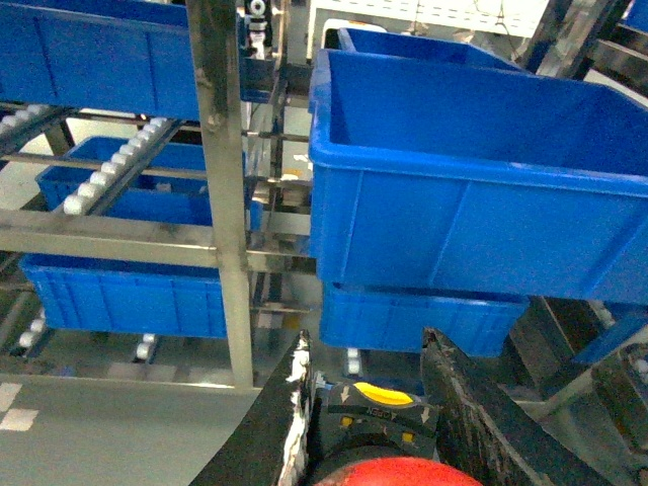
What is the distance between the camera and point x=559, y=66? 97.4 centimeters.
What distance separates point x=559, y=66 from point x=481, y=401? 114.2 centimeters.
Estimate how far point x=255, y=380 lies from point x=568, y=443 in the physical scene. 78.1 centimeters.
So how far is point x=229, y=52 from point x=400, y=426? 33.5 centimeters.
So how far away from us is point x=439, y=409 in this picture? 8.1 centimeters.
